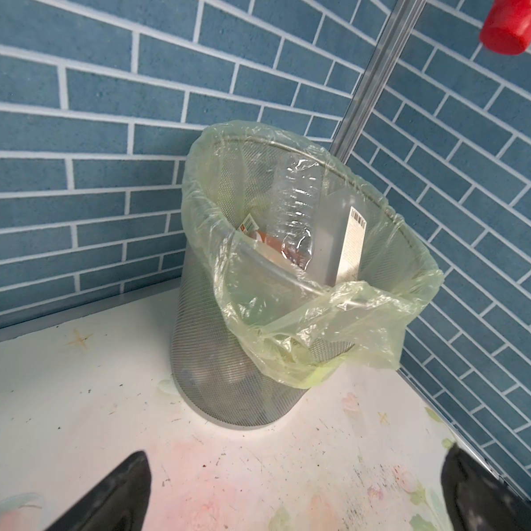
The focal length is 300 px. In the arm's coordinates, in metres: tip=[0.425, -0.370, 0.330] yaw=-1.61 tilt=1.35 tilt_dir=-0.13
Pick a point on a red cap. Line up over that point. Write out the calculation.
Red cap: pixel (516, 17)
Going straight down, the gripper lands: below the image
Error right in the image ≈ 0.077 m
Error up in the image ≈ 0.184 m
Image right, in the arm's axes = (cos(yaw), sin(yaw)) = (cos(-1.61), sin(-1.61)) = (-0.039, -0.999)
Image up, in the arm's axes = (-sin(yaw), cos(yaw)) = (0.999, -0.039)
Move = error right × image right + error up × image up = 0.077 × (-0.039, -0.999) + 0.184 × (0.999, -0.039) = (0.181, -0.084) m
Goal = tip + move = (0.425, -0.370) + (0.181, -0.084) = (0.606, -0.454) m
Length of the move = √(0.181² + (-0.084)²) = 0.200 m
Already lined up (within 0.02 m)? 0.200 ≥ 0.02, so no
